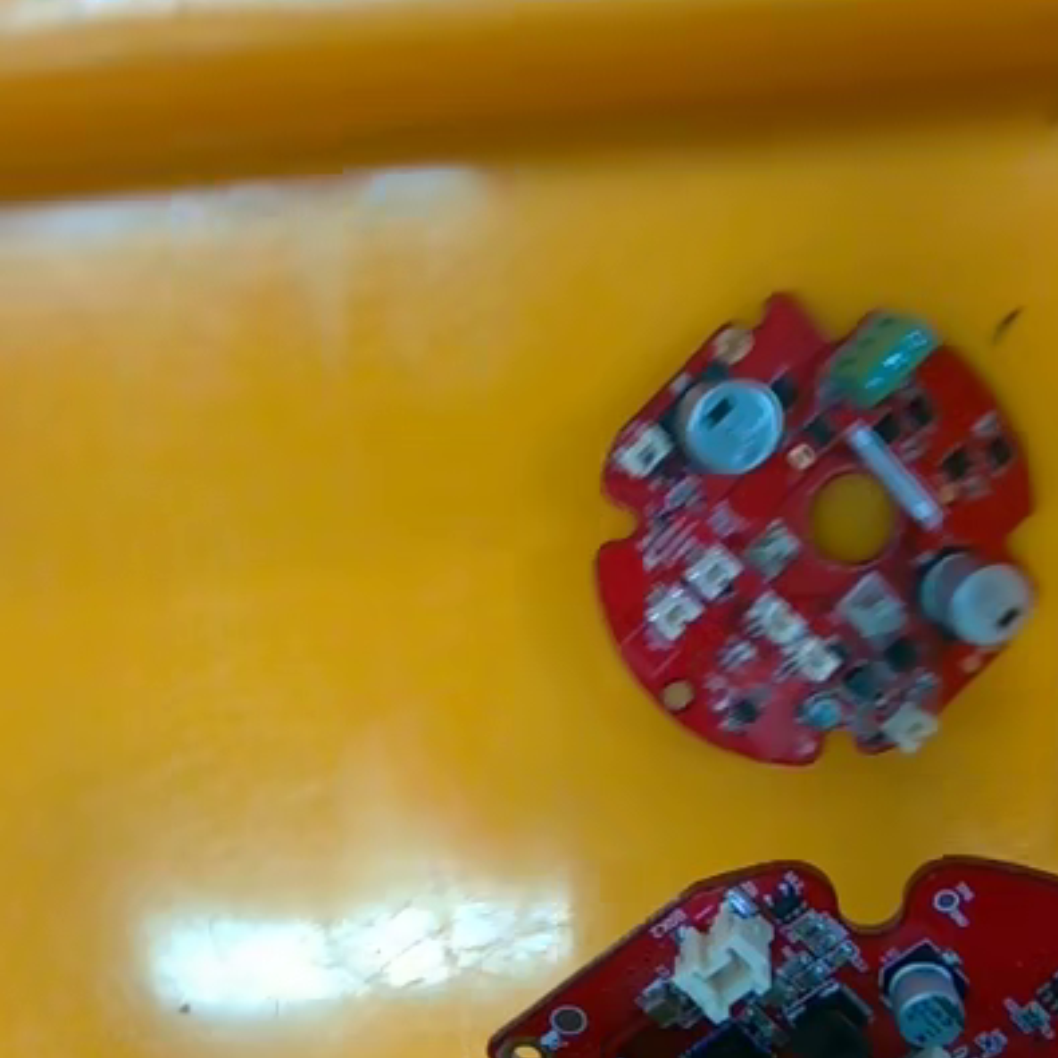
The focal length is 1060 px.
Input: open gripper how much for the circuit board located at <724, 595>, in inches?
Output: Around 3.5 in
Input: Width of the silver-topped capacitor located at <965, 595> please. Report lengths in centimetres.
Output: Around 1.5 cm
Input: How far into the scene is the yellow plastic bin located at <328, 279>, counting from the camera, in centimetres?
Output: Around 19.5 cm
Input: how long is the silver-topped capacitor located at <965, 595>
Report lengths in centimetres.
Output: Around 2.1 cm
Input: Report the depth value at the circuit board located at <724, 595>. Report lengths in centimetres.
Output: Around 20.8 cm
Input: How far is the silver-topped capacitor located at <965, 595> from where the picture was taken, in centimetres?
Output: Around 20.2 cm
